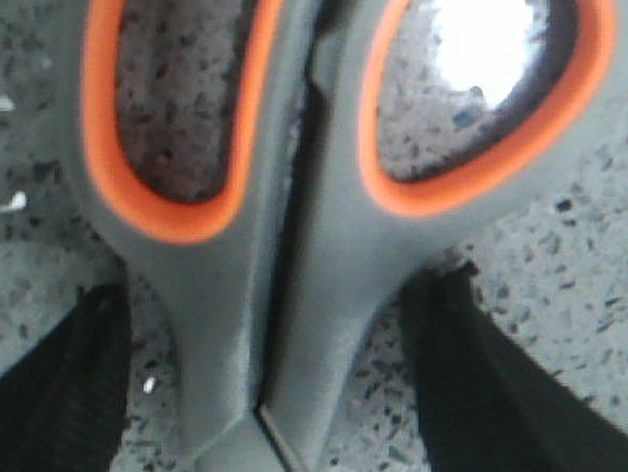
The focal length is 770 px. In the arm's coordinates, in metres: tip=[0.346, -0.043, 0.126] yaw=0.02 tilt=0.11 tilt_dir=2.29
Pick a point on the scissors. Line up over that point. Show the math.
Scissors: pixel (264, 371)
Where the gripper would land: (280, 326)
Error right in the picture ≈ -0.002 m
Error up in the picture ≈ -0.009 m
Picture right, in the arm's axes = (cos(yaw), sin(yaw)) = (cos(0.02), sin(0.02)) = (1.000, 0.020)
Picture up, in the arm's axes = (-sin(yaw), cos(yaw)) = (-0.020, 1.000)
Move = error right × picture right + error up × picture up = -0.002 × (1.000, 0.020) + (-0.009) × (-0.020, 1.000) = (-0.002, -0.009) m
Target = tip + move = (0.346, -0.043) + (-0.002, -0.009) = (0.344, -0.052) m
Distance to move = √((-0.002)² + (-0.009)²) = 0.009 m
Lined up already (within 0.02 m)? 0.009 < 0.02, so yes
